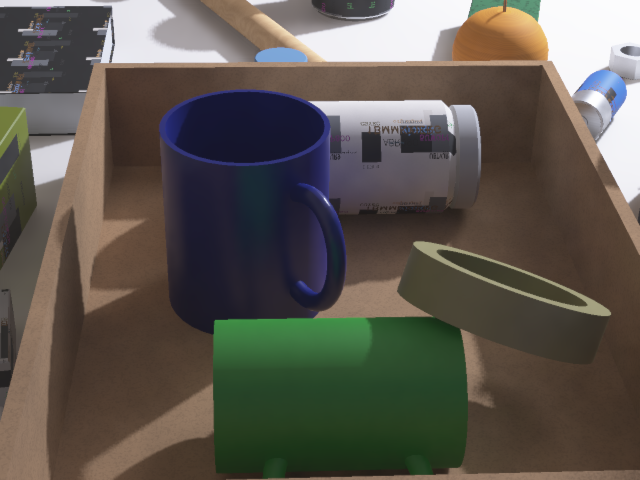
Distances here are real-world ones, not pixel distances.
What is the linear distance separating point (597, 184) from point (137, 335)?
0.872 feet

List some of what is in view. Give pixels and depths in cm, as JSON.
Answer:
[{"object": "battery", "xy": [600, 99], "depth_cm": 85.8}, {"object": "mug", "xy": [249, 210], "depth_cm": 61.5}]

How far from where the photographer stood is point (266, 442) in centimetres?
53.1

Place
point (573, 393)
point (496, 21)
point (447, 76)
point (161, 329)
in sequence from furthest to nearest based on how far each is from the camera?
point (496, 21)
point (447, 76)
point (161, 329)
point (573, 393)

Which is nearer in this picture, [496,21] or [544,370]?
[544,370]

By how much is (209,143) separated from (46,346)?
0.589ft

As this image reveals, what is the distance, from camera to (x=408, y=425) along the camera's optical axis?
532 millimetres

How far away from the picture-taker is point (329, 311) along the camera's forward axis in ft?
2.232

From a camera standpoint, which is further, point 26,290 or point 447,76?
point 447,76

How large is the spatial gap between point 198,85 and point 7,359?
262mm

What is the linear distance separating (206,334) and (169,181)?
8.8 cm

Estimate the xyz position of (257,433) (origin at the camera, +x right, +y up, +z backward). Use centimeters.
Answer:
(-2.7, -8.4, -52.9)

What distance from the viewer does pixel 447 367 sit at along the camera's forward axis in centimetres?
53.4

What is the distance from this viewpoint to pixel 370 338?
542 mm

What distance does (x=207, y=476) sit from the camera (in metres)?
0.566

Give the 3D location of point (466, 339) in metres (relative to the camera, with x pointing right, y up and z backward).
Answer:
(0.079, -0.054, -0.660)

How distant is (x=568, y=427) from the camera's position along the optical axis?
599mm

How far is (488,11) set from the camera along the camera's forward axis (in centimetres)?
90.4
